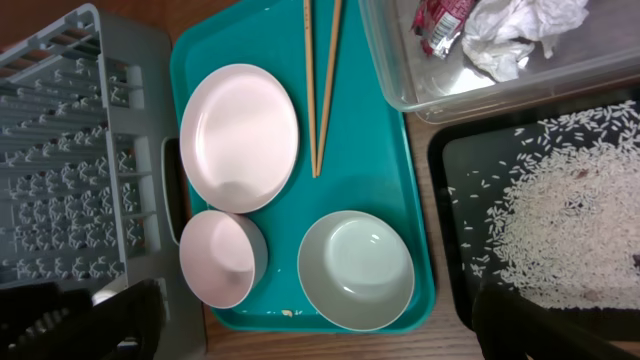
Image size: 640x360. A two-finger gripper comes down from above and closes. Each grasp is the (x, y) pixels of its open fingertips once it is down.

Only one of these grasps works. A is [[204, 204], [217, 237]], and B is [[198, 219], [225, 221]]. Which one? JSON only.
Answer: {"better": "A", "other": "slips"}

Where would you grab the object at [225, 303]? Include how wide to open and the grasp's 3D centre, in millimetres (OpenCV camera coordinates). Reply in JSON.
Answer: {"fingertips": [[237, 267], [256, 312]], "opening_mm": 61, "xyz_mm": [-89, 141, 410]}

